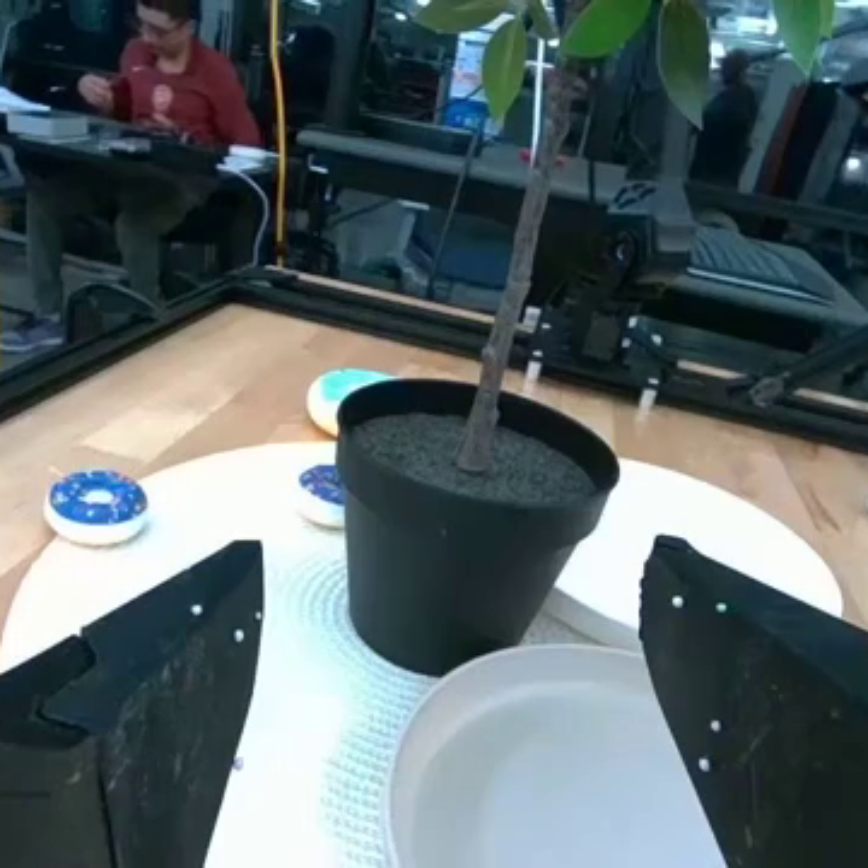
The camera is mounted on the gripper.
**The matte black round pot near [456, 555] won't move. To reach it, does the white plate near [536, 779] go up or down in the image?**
up

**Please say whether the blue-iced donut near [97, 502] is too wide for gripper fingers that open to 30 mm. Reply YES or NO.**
YES.

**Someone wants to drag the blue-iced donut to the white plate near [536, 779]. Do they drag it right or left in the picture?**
right

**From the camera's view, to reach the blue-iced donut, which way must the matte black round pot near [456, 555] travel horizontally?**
left

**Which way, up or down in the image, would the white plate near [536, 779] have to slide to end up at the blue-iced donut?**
up

